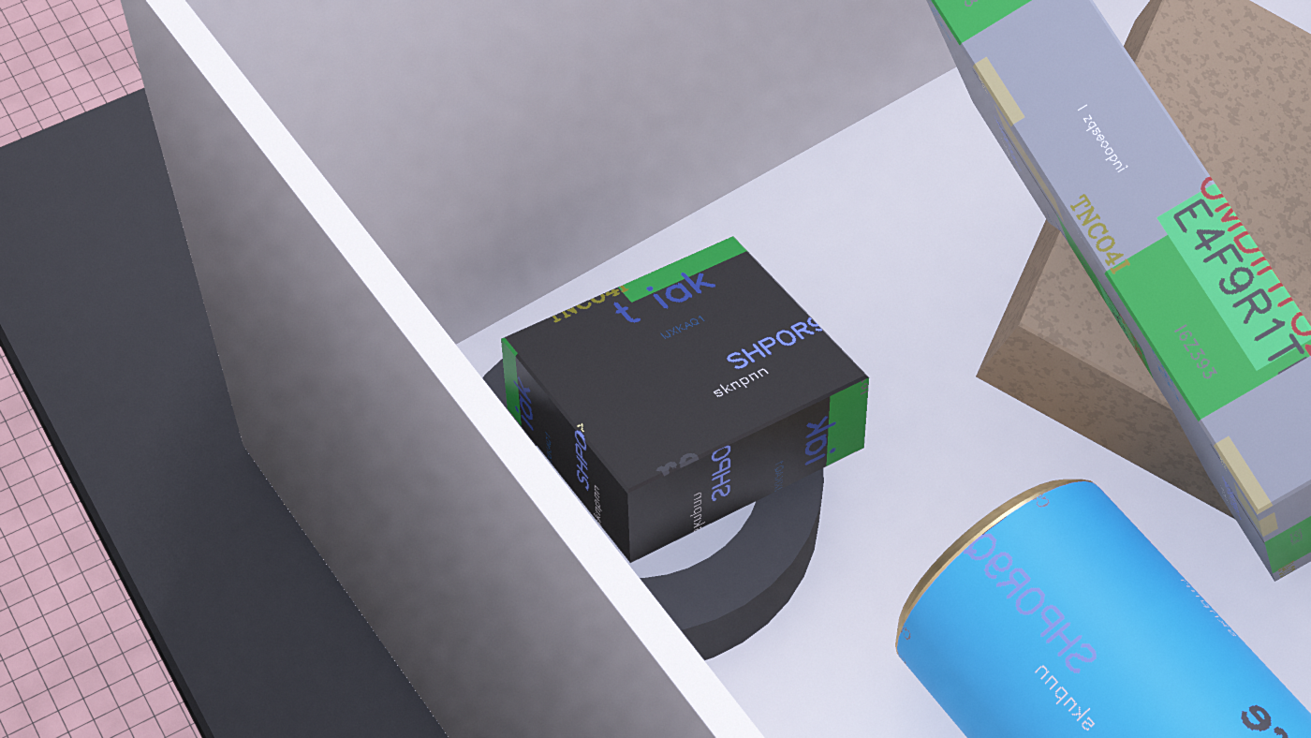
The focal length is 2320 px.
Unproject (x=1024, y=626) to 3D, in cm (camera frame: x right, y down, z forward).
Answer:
(9.7, 6.8, 61.2)

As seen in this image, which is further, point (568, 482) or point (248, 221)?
point (568, 482)

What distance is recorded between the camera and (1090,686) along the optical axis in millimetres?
601

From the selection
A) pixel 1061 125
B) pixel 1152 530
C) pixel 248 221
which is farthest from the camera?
pixel 1152 530

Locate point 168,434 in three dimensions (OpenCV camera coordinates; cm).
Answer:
(-15.4, 2.1, 73.3)

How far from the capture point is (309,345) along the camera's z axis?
1.867ft

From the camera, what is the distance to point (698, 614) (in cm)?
66.4

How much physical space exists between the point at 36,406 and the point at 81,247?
6.3 centimetres

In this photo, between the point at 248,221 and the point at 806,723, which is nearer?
the point at 248,221

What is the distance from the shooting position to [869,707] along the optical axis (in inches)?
26.54

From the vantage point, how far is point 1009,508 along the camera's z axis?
627 mm

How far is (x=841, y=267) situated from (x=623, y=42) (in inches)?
4.88

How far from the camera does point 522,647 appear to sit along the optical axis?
0.53m

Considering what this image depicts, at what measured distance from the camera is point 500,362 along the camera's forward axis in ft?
2.34

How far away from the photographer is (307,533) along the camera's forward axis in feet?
2.32

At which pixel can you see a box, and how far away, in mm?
(684, 396), 656 mm

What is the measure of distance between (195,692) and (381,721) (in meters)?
0.06

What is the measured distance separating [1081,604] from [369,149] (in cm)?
23.1
